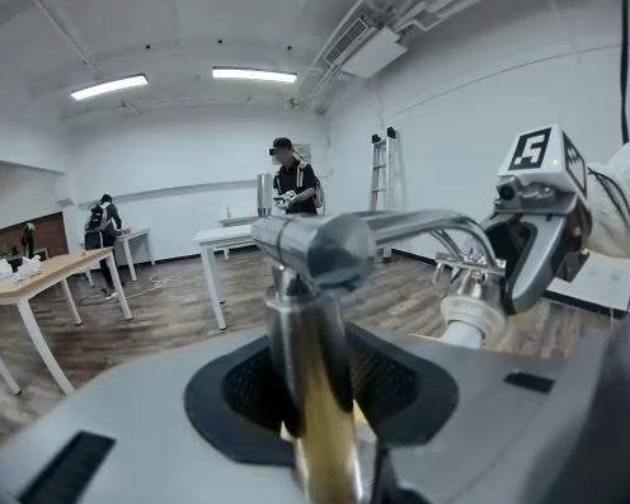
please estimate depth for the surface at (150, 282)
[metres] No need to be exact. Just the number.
2.5
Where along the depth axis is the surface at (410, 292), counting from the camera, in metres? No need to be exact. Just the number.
1.9
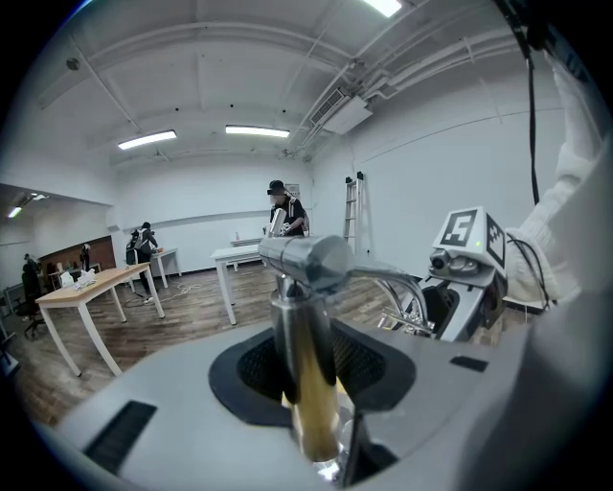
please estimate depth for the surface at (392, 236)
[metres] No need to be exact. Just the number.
2.3
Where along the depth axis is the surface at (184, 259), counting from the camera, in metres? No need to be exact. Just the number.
3.2
